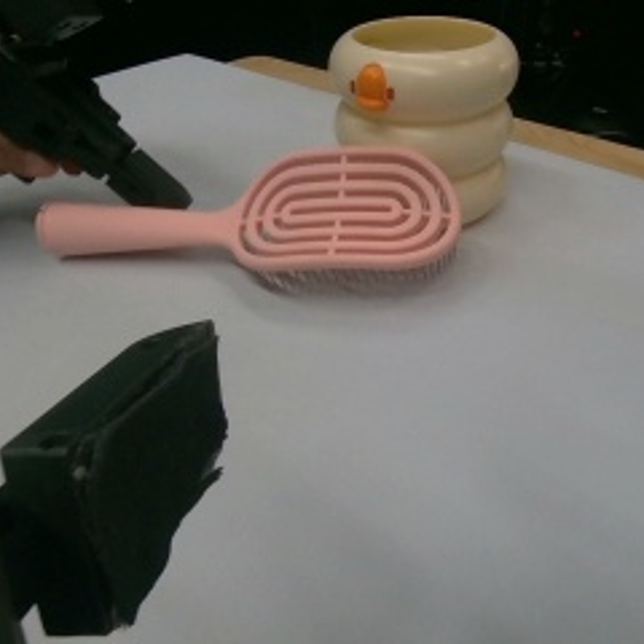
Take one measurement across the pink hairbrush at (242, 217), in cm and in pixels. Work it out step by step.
Actual size ≈ 22.2 cm
Opposite edges: (38, 217), (460, 217)
Apparent size = 460 - 38 = 422 px
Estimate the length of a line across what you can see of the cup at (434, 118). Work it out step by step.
Actual size ≈ 9.4 cm
Opposite edges: (339, 108), (510, 126)
Apparent size = sqrt((510 - 339)^2 + (126 - 108)^2) = 172 px
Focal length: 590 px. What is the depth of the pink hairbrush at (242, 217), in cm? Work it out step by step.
Distance from the camera = focal length * actual size / apparent size = 590 * 22.2 / 422 = 31.0 cm
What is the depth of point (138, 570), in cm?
7.0
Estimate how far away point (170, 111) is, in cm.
50.6
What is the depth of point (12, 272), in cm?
31.6
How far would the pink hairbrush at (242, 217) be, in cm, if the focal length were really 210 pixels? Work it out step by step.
Distance from the camera = focal length * actual size / apparent size = 210 * 22.2 / 422 = 11.0 cm
